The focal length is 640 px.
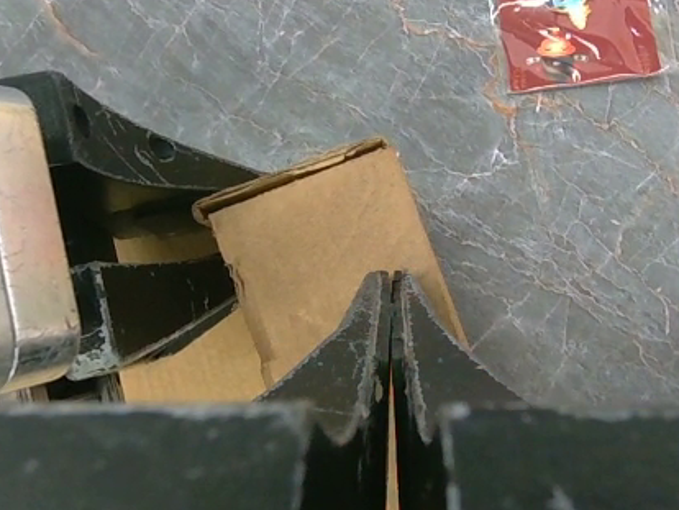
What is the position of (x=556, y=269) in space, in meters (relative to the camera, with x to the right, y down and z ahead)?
(0.082, 0.006, 0.236)

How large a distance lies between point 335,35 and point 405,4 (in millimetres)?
31

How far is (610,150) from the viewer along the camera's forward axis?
237 millimetres

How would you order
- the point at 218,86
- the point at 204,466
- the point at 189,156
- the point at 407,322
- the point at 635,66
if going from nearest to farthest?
the point at 204,466 → the point at 407,322 → the point at 189,156 → the point at 635,66 → the point at 218,86

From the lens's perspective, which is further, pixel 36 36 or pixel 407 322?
pixel 36 36

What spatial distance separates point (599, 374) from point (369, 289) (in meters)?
0.136

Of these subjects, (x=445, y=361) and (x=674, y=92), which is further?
(x=674, y=92)

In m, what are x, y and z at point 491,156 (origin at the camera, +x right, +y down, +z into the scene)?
(0.059, -0.038, 0.242)

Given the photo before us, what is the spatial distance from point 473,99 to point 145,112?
0.131 metres

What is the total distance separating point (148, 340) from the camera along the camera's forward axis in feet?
0.473

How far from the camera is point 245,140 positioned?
0.837ft

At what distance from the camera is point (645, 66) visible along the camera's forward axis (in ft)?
0.768

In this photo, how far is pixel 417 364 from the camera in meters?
0.092

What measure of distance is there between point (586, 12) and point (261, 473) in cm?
24.5

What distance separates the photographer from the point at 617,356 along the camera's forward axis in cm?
23.1

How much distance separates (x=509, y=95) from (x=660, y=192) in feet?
0.225

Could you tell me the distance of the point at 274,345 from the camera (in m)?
0.158

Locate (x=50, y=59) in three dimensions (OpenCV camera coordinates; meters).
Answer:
(-0.118, -0.080, 0.268)

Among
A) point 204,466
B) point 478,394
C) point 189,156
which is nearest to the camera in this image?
point 204,466

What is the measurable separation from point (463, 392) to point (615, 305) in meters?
0.172

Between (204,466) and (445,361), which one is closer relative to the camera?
(204,466)

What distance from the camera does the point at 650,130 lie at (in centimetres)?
23.6

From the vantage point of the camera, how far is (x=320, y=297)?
157mm
